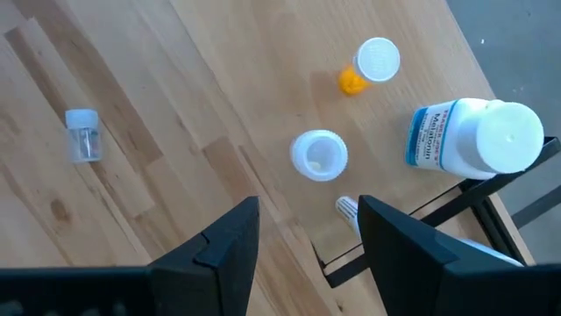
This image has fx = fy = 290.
> Work out how far point <276, 107> is from the camera's viewpoint. Give it in inches.
Point <276, 107> has a depth from the camera of 9.0 in.
> Is point <532, 156> more than 2 in from where the picture was taken? (yes/no)
Yes.
> Depth reading at point <244, 121> in inches?
As far as I can tell, point <244, 121> is 9.0 in from the camera.
> please estimate depth for point <132, 175>
Give it in inches.
The distance from the camera to point <132, 175> is 14.5 in.
